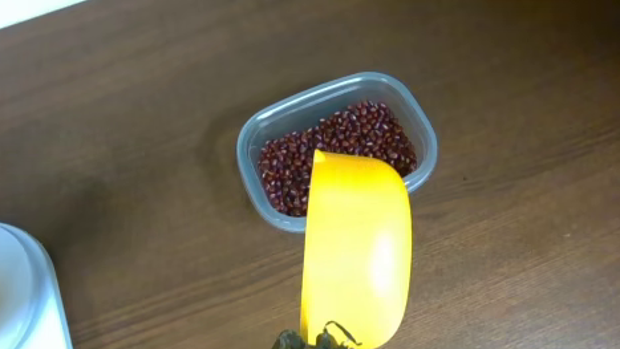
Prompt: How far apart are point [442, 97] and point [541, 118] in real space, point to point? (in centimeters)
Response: That's roughly 10.2 cm.

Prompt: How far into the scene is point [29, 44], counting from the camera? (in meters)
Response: It's roughly 0.521 m from the lens.

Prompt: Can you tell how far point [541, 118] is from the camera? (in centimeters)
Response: That's 44.8 cm.

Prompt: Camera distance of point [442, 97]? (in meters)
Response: About 0.463 m.

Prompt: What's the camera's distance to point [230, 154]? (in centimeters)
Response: Close to 44.6 cm.

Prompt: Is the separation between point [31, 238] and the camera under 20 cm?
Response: no

